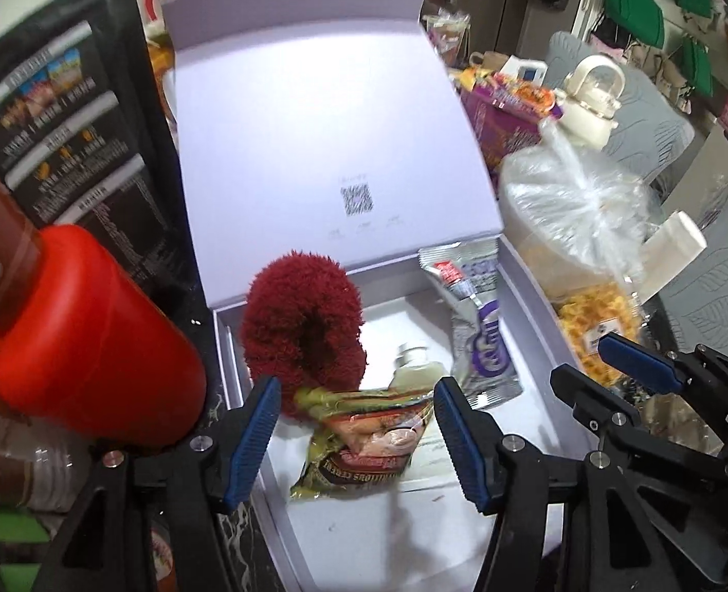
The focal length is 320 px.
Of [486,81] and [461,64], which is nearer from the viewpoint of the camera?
[486,81]

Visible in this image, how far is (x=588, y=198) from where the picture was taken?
20.2 centimetres

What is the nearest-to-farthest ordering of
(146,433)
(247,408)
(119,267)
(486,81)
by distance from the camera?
(247,408)
(119,267)
(146,433)
(486,81)

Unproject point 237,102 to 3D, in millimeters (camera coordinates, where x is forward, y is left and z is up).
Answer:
(182, 89, 139)

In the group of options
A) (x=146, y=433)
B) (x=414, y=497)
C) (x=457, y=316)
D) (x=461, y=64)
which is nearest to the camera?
(x=146, y=433)

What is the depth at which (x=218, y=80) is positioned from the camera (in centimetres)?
17.7

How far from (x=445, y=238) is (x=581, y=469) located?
0.582ft

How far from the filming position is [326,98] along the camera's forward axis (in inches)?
7.69

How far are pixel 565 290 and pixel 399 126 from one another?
0.178 meters

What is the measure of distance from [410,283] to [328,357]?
3.79 inches

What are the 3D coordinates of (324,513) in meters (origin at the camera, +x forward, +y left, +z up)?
(0.173, 0.025, -0.145)

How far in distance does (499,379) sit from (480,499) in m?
0.163

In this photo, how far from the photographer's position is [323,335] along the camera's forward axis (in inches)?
6.51

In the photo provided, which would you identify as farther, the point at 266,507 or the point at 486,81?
the point at 486,81

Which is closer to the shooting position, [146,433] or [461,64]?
[146,433]

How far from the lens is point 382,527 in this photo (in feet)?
0.558

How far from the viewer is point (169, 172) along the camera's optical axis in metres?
0.175

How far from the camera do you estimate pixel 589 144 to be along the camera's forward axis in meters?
0.318

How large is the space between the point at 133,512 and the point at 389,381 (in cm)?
19.0

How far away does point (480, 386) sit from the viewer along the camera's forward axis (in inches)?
8.07

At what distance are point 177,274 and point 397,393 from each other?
192 mm

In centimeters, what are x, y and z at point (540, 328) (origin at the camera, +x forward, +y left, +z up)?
(21.2, -13.4, -2.4)

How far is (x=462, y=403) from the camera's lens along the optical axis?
95 millimetres
